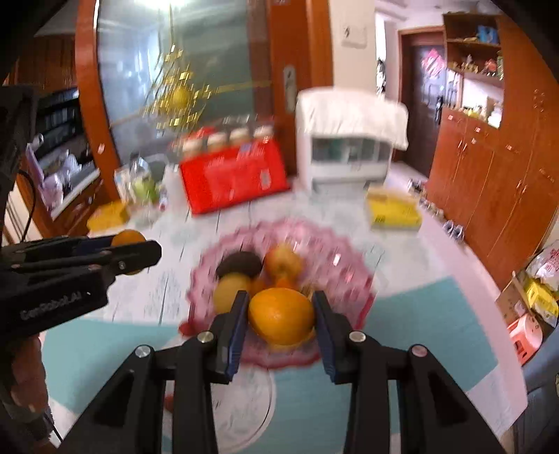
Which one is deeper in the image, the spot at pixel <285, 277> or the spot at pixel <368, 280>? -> the spot at pixel <285, 277>
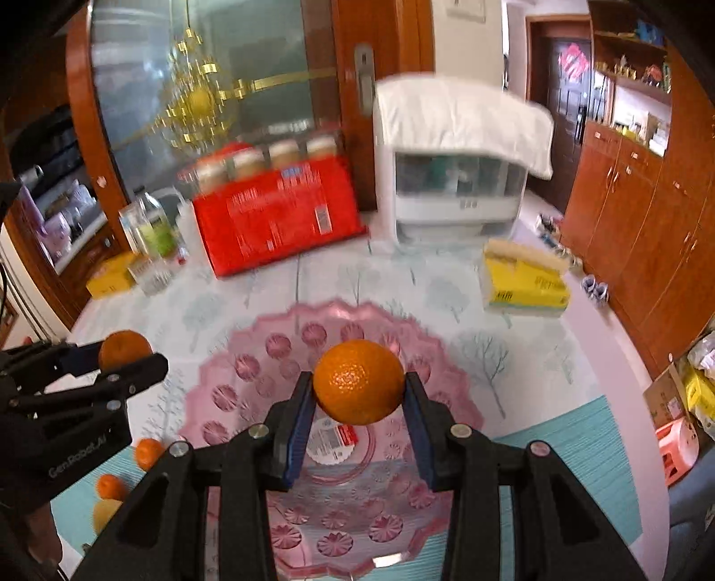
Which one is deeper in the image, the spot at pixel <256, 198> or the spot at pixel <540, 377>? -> the spot at pixel <256, 198>
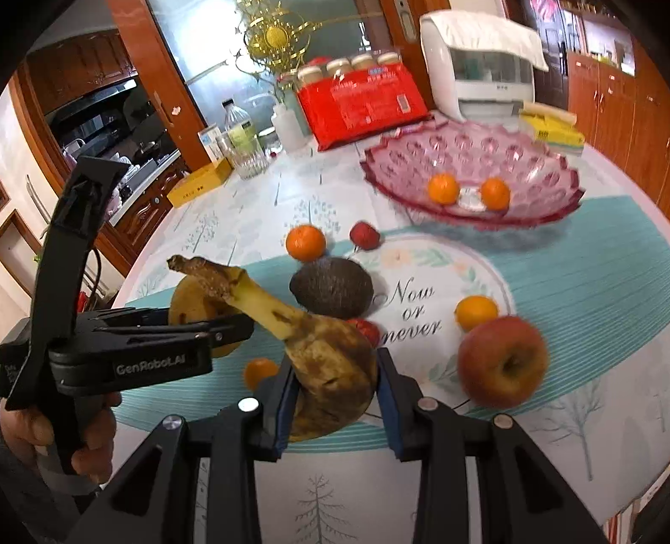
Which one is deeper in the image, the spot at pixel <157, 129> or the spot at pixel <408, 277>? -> the spot at pixel <157, 129>
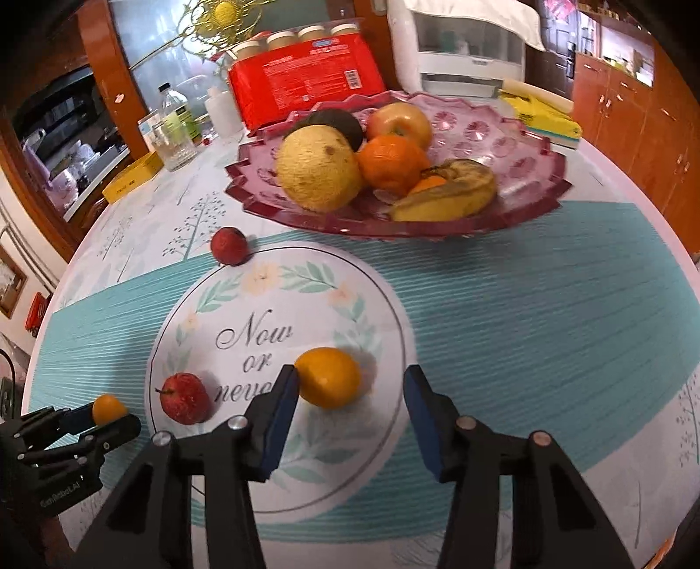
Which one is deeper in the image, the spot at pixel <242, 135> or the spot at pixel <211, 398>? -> the spot at pixel <242, 135>
